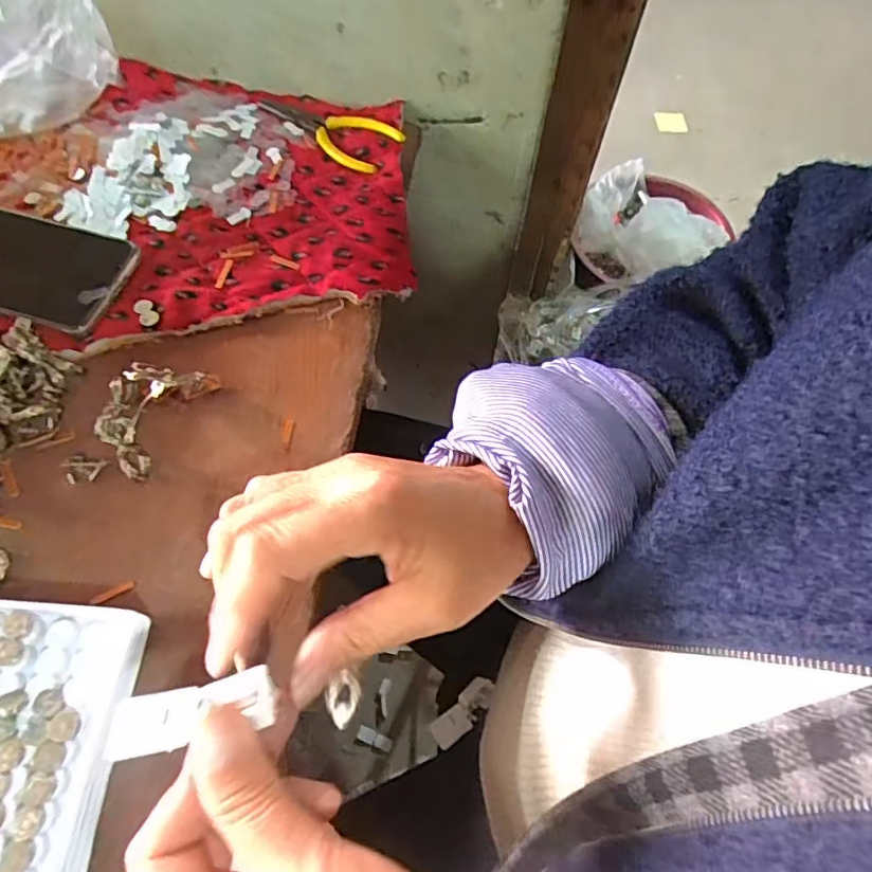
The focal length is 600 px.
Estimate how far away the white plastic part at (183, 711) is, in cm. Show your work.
Opposite edges: (108, 736), (277, 693)
True span across the line of sight: about 6.2 cm
Span in pixels = sqrt((277 - 108)^2 + (736 - 693)^2) = 174 px
Depth = focal length * true span / span in pixels = 600 * 6.2 / 174 = 21.4 cm
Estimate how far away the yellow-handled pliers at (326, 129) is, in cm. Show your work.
Opposite edges: (260, 107), (405, 136)
True span across the line of sight: about 11.8 cm
Span in pixels = sqrt((405 - 260)^2 + (136 - 107)^2) = 148 px
Depth = focal length * true span / span in pixels = 600 * 11.8 / 148 = 47.8 cm
